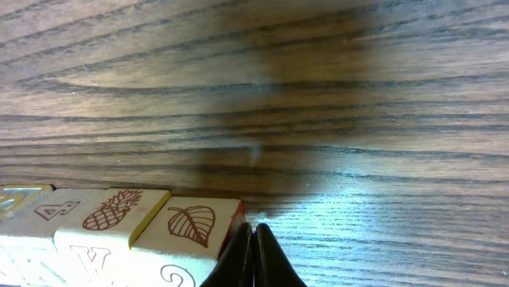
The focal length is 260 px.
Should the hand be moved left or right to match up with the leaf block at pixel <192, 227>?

Left.

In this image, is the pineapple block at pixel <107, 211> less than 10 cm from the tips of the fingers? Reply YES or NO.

YES.

